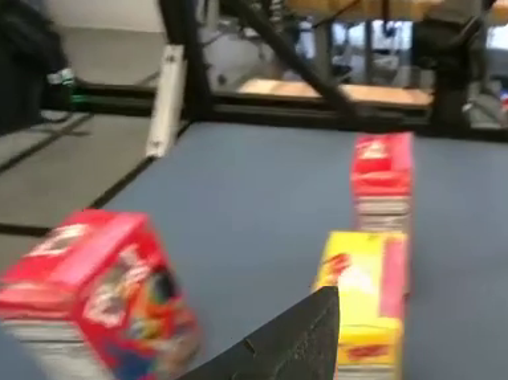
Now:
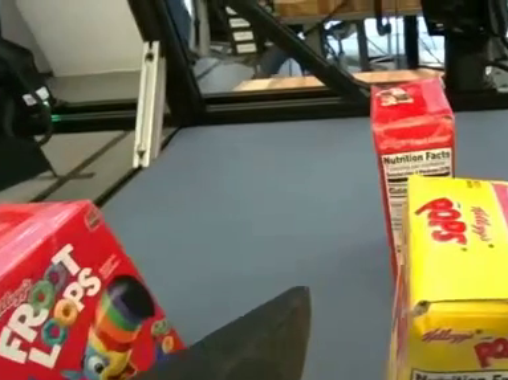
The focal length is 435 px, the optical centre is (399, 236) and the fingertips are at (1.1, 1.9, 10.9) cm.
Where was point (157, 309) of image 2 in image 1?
[179, 291]
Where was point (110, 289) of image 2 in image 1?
[152, 276]
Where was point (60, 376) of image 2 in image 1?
[121, 332]
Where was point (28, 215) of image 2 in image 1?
[105, 220]
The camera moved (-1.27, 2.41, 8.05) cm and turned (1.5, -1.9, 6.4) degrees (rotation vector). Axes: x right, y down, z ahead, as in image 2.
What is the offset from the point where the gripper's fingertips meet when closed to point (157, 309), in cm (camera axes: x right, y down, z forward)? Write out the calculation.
In image 1: (179, 291)
Lens distortion: small
With the camera's turn undone = (179, 291) rotated by (-1.5, 1.9, -6.4) degrees = (204, 325)
Shift in x = 204 − 157 = 47 px
Pixels from centre = 204 − 399 = -195 px
Depth = (focal length × move right − pixels from centre × move ahead) ÷ shift = (435 × (-1.27) − (-195) × 8.05) ÷ 47 = (-552.45 − (-1569.75)) ÷ 47 = 1017.3 ÷ 47 = 21.6 cm
Right of the camera = (x − centre x) × depth ÷ focal length = (157 − 399) × 21.6 ÷ 435 = -12.0 cm
Down from the camera = (y − centre y) × depth ÷ focal length = (309 − 236) × 21.6 ÷ 435 = 3.6 cm
Offset = (right, down, depth) − fingertips = (-12.0, 3.6, 21.6) − (1.1, 1.9, 10.9) = (-13.1, 1.7, 10.7) cm
Between the fingers? no
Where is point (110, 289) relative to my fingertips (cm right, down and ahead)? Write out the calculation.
In image 1: (152, 276)
Lens distortion: small
With the camera's turn undone = (152, 276) rotated by (-1.5, 1.9, -6.4) degrees = (176, 313)
Shift in x = 176 − 110 = 66 px
Pixels from centre = 176 − 399 = -223 px
Depth = (focal length × move right − pixels from centre × move ahead) ÷ shift = (435 × (-1.27) − (-223) × 8.05) ÷ 66 = (-552.45 − (-1795.15)) ÷ 66 = 1242.7 ÷ 66 = 18.8 cm
Right of the camera ≈ -12.6 cm
Down from the camera ≈ 2.4 cm
Offset = (right, down, depth) − fingertips = (-12.6, 2.4, 18.8) − (1.1, 1.9, 10.9) = (-13.7, 0.5, 7.9) cm
Between the fingers? no
